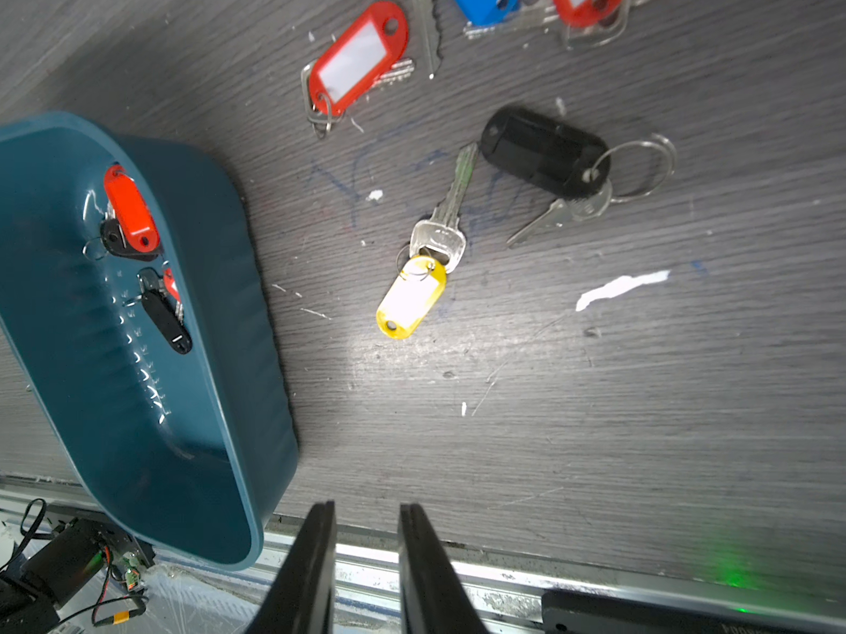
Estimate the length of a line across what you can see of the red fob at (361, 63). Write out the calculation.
True size ≈ 2.4 cm
Opposite edges: (337, 39), (379, 81)
Size in pixels = √((379 − 337)² + (81 − 39)²) = 59 px
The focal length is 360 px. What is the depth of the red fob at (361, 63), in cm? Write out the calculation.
Depth = focal length × true size / size in pixels = 360 × 2.4 / 59 = 14.6 cm
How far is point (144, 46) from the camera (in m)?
0.196
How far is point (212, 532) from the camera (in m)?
0.238
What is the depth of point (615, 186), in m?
0.138
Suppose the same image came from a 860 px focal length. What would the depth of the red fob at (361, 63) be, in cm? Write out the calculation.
Depth = focal length × true size / size in pixels = 860 × 2.4 / 59 = 35.0 cm
